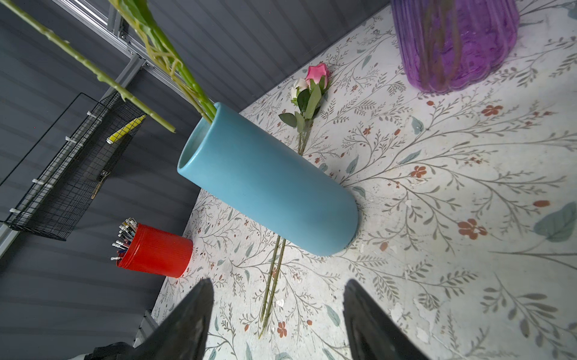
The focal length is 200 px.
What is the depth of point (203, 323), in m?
0.083
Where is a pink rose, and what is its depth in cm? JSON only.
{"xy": [317, 71], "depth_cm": 44.3}
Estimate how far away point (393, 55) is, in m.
0.357
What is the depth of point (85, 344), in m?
0.545
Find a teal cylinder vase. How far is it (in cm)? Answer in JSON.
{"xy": [235, 160], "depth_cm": 16.7}
